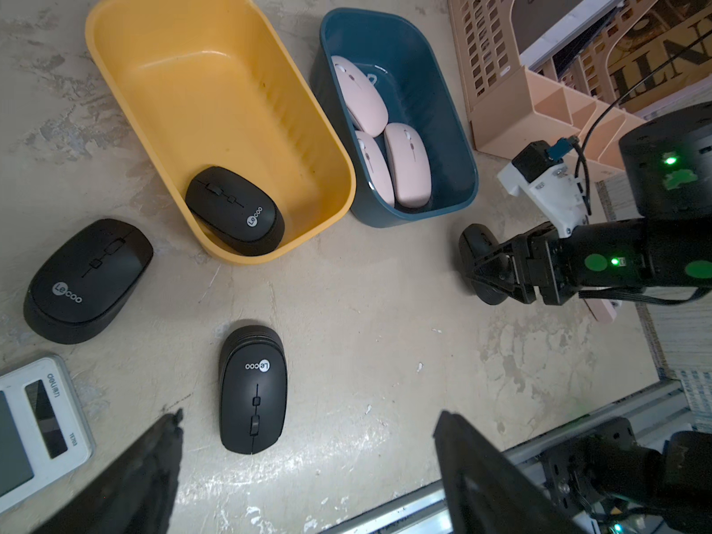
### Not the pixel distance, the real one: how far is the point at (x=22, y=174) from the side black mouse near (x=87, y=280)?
The straight-line distance between the point at (x=22, y=174) and the side black mouse near (x=87, y=280) is 10.9 cm.

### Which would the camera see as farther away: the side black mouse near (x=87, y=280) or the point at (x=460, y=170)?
Between the point at (x=460, y=170) and the side black mouse near (x=87, y=280), the one that lies farther from the camera is the point at (x=460, y=170).

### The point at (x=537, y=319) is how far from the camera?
Along the camera's viewing axis, the point at (x=537, y=319) is 47.7 cm out.

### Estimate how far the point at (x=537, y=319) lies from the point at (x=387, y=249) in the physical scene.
distance from the point at (x=387, y=249) to the point at (x=537, y=319) is roughly 26.5 cm

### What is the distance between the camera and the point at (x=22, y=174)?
From the lens, the point at (x=22, y=174) is about 21.0 cm away.

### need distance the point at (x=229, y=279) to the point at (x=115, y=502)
The point at (x=115, y=502) lies at a distance from the point at (x=229, y=279) of about 23.2 cm.

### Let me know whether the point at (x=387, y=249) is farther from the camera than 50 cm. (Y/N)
N.

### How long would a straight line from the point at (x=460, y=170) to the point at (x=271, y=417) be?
The distance separating the point at (x=460, y=170) and the point at (x=271, y=417) is roughly 33.5 cm.

